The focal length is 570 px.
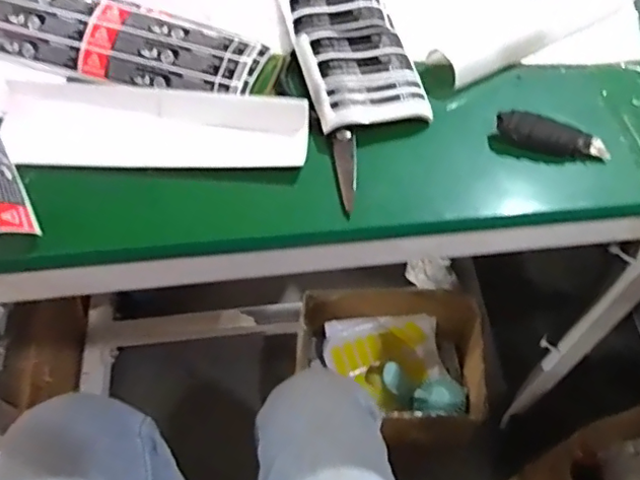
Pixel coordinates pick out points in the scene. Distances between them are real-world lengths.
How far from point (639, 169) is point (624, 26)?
0.176 metres

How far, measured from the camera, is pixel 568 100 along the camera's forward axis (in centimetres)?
50.7

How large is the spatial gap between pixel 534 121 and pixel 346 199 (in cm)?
17.1

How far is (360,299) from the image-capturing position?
112.9 cm

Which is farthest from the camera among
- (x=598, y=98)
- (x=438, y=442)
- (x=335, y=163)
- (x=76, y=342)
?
(x=76, y=342)

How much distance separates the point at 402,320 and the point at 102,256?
80.6 cm

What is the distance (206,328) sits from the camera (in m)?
1.193

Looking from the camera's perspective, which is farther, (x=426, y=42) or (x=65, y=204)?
(x=426, y=42)

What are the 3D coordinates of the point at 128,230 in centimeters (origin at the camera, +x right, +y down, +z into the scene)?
(-14.4, -0.6, 45.6)

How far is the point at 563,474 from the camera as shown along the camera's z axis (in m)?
0.736

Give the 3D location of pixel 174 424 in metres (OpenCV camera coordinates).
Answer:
(-0.247, 0.322, 1.016)

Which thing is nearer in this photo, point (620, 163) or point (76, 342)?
point (620, 163)

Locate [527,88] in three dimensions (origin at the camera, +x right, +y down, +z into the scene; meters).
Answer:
(0.193, -0.139, 0.513)

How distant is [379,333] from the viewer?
1.164 metres

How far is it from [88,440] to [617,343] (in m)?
1.069

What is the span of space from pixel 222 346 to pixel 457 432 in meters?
0.530

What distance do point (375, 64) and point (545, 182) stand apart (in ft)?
0.579

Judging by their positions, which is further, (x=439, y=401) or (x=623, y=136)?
(x=439, y=401)

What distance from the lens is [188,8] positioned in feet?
1.870

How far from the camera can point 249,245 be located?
44.0cm

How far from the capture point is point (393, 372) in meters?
1.060

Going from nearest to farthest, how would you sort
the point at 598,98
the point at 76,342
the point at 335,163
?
the point at 335,163
the point at 598,98
the point at 76,342

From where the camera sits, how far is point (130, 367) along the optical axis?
3.835 feet
